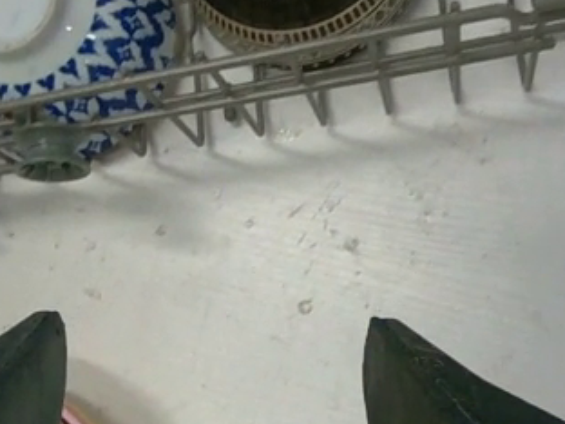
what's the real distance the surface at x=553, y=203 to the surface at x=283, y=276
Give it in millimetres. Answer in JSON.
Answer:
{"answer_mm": 118}
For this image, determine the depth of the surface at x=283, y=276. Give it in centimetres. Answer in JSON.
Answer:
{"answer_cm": 35.4}
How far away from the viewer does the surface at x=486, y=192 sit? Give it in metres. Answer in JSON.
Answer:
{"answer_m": 0.341}
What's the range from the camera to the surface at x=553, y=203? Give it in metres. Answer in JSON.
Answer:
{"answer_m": 0.335}
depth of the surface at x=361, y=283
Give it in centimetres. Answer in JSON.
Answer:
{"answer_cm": 34.5}
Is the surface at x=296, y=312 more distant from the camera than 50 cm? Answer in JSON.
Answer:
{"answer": false}
